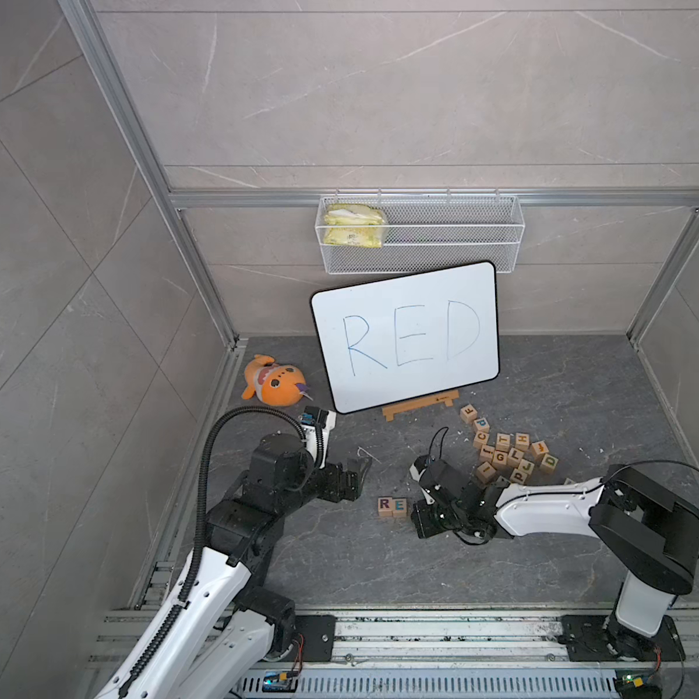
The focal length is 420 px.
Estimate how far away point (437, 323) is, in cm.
97.5
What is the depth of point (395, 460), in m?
0.983
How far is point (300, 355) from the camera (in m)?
1.198
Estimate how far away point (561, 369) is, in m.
1.159
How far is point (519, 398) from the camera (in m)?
1.100
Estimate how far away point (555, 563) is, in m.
0.839
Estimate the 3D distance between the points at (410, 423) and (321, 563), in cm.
37.0
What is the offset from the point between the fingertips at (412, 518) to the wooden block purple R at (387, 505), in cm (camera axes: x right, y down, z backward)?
-5.1, -2.7, 0.3
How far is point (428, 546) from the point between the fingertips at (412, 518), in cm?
6.5
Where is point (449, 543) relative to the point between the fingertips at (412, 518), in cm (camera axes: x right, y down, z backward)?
7.6, 4.2, 2.5
